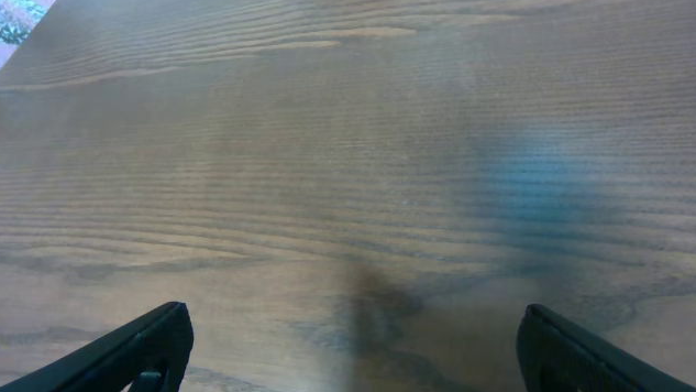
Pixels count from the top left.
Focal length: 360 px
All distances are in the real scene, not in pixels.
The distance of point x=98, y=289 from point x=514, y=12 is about 348 millimetres.
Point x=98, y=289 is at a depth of 240 millimetres.
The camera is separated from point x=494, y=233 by 184 millimetres.
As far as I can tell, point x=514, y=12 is 253 millimetres from the camera.
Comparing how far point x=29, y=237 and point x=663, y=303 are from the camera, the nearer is point x=663, y=303.
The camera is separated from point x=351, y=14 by 304 millimetres.
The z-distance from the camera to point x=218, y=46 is 337 millimetres.
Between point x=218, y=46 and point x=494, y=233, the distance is 298 millimetres.
